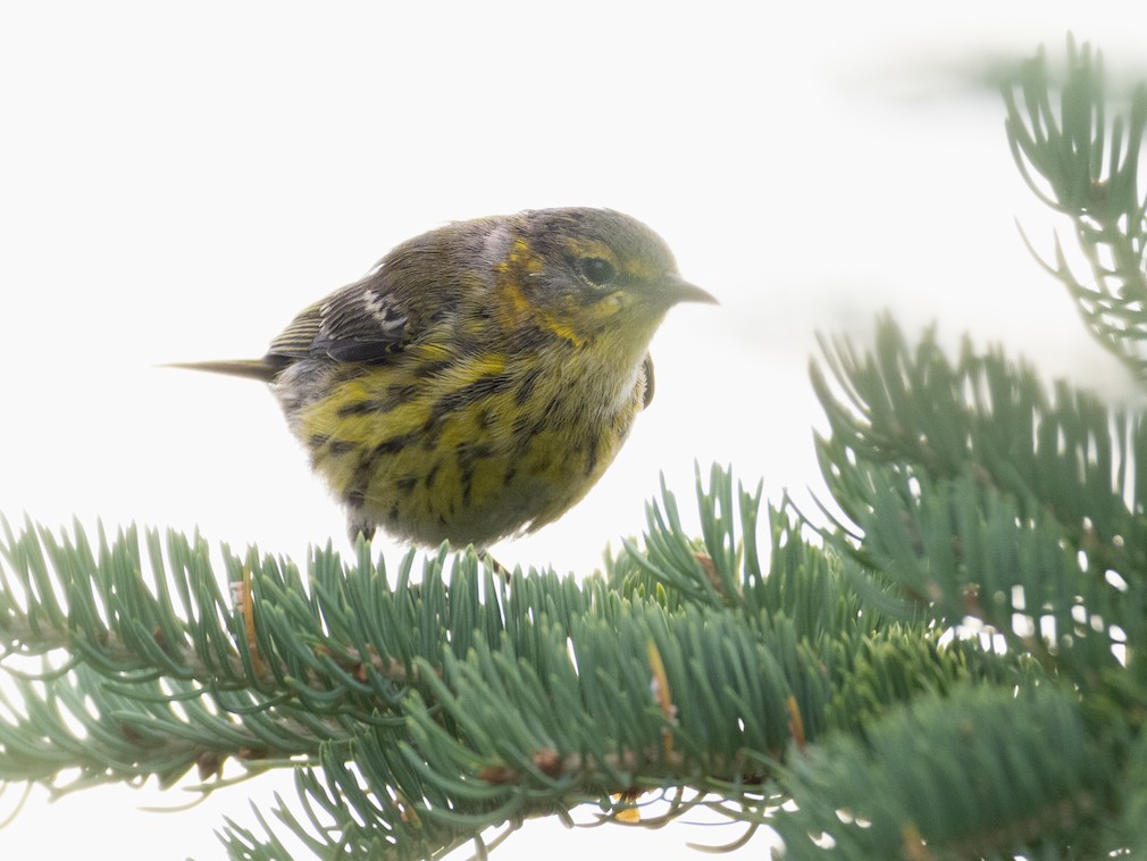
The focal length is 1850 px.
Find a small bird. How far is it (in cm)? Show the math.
Location: (476, 373)
Opposite edges: (308, 453), (676, 274)
Apparent span = √((676 - 308)² + (453 - 274)²) = 409 px
Actual span ≈ 7.0 cm
Distance from the camera = focal length · actual span / apparent span = 1850 · 7.0 / 409 = 31.7 cm
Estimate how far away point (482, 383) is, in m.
0.305
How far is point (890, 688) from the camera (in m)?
0.176
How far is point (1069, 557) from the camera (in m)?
0.160
